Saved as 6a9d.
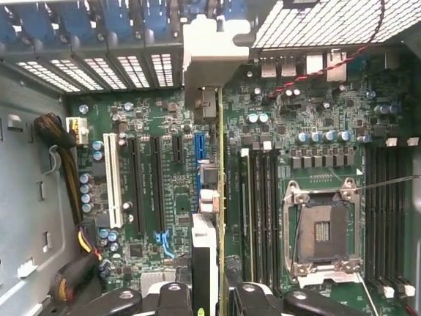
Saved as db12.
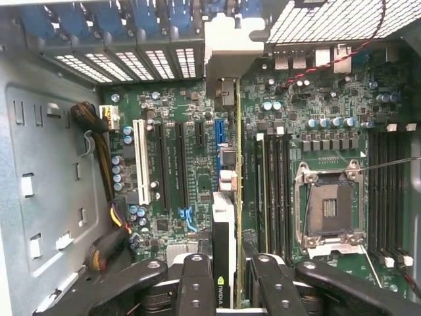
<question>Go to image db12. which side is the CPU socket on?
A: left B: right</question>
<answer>B</answer>
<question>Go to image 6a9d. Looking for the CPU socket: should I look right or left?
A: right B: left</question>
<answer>A</answer>
